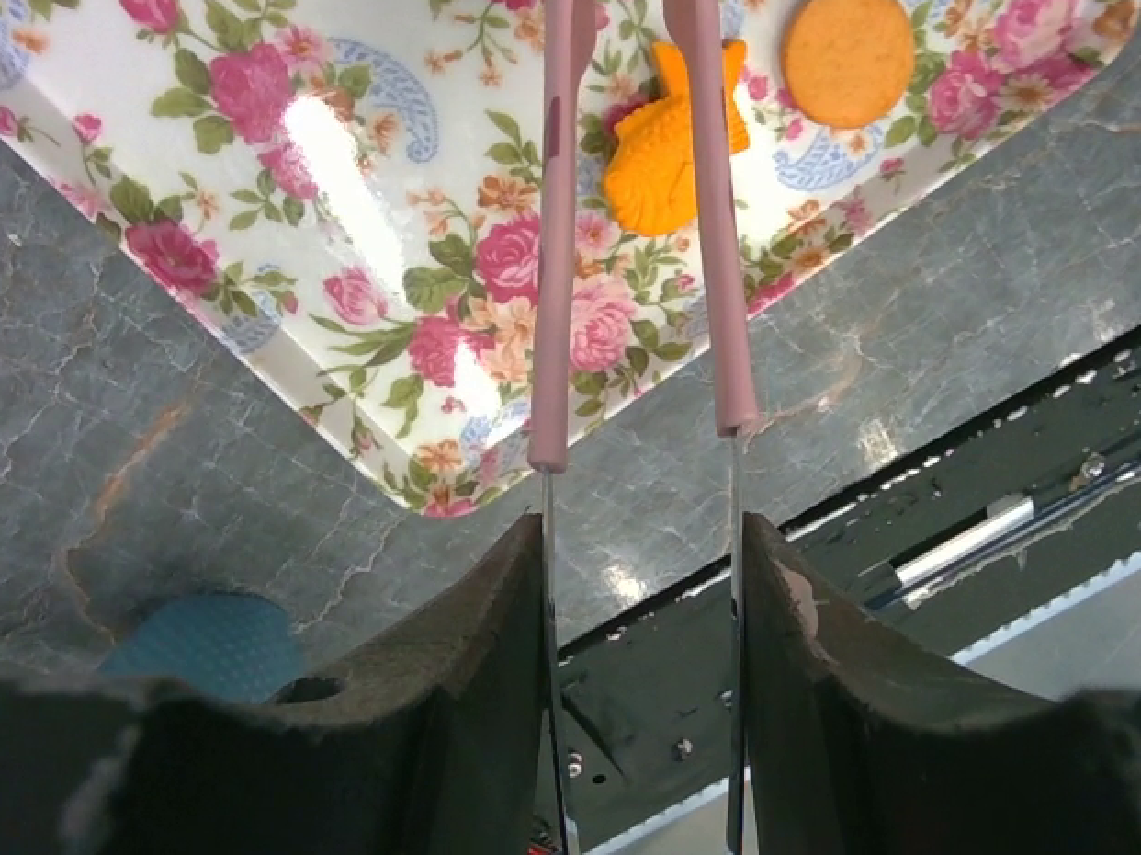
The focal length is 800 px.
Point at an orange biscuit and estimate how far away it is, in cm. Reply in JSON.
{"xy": [849, 48], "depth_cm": 24.2}
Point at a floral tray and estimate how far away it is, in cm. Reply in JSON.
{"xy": [282, 129], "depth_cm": 22.5}
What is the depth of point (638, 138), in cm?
23.5
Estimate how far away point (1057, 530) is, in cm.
36.6
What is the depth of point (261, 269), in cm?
24.1
